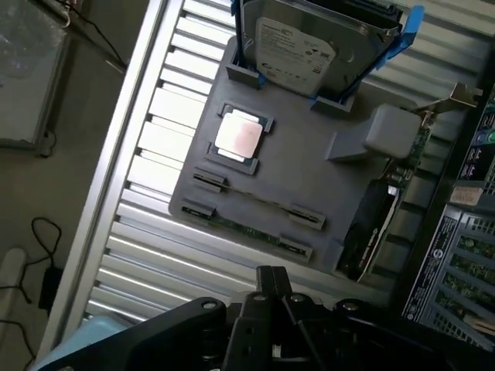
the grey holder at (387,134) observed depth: 19.0 centimeters.
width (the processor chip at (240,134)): 4.2 centimeters.
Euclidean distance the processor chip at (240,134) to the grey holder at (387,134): 15.9 centimeters.
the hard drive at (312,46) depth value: 21.7 centimeters.
